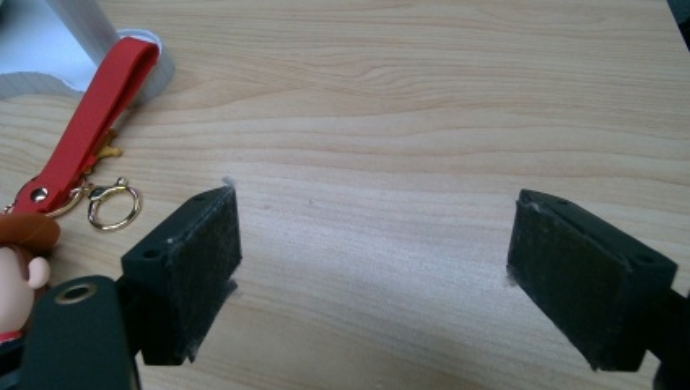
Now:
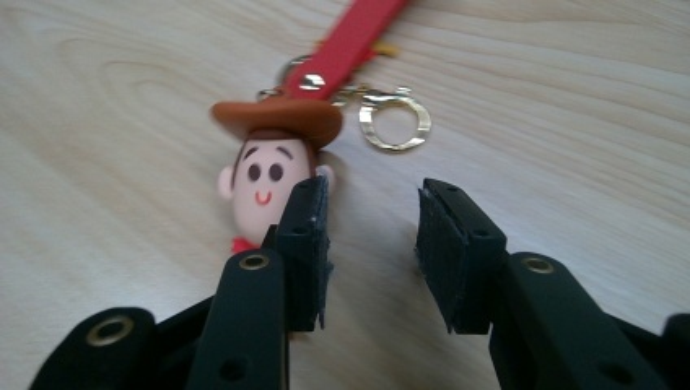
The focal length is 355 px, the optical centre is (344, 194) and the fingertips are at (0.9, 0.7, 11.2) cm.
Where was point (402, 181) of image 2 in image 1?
[119, 250]
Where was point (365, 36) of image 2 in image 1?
[85, 145]
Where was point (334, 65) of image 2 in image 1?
[59, 176]
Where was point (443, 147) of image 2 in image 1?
[152, 215]
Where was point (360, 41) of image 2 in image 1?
[81, 150]
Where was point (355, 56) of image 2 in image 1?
[78, 163]
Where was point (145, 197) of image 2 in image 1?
out of view
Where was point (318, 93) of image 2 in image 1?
[45, 201]
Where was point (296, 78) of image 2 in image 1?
[25, 194]
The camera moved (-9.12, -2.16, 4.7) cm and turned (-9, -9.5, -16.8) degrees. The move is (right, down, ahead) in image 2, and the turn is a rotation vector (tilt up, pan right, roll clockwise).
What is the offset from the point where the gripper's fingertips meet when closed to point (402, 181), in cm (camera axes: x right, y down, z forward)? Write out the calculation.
Same point in image 1: (119, 250)
Lens distortion: small
Corrected for the turn = (119, 250) rotated by (9, 9.5, 16.8) degrees = (195, 139)
Disparity in x = 195 - 402 = -207 px
Pixels from centre = 195 - 344 = -149 px
Depth = (focal length * move right - pixels from centre * move ahead) / disparity = (355 * (-9.12) - (-149) * 4.7) / (-207) = (-3237.6 - (-700.3)) / (-207) = -2537.3 / (-207) = 12.3 cm
Right of the camera = (x - centre x) * depth / focal length = (402 - 344) * 12.3 / 355 = 2.0 cm
Down from the camera = (y - centre y) * depth / focal length = (181 - 194) * 12.3 / 355 = -0.5 cm
Offset = (right, down, depth) - fingertips = (2.0, -0.5, 12.3) - (0.9, 0.7, 11.2) = (1.1, -1.2, 1.1) cm
Between the fingers? maybe
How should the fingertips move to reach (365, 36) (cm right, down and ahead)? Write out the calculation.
Same point in image 1: (85, 145)
Lens distortion: small
Corrected for the turn = (85, 145) rotated by (9, 9.5, 16.8) degrees = (187, 32)
Disparity in x = 187 - 365 = -178 px
Pixels from centre = 187 - 344 = -157 px
Depth = (focal length * move right - pixels from centre * move ahead) / disparity = (355 * (-9.12) - (-157) * 4.7) / (-178) = (-3237.6 - (-737.9)) / (-178) = -2499.7 / (-178) = 14.0 cm
Right of the camera = (x - centre x) * depth / focal length = (365 - 344) * 14.0 / 355 = 0.8 cm
Down from the camera = (y - centre y) * depth / focal length = (36 - 194) * 14.0 / 355 = -6.2 cm
Offset = (right, down, depth) - fingertips = (0.8, -6.2, 14.0) - (0.9, 0.7, 11.2) = (-0.1, -6.9, 2.8) cm
Between the fingers? no
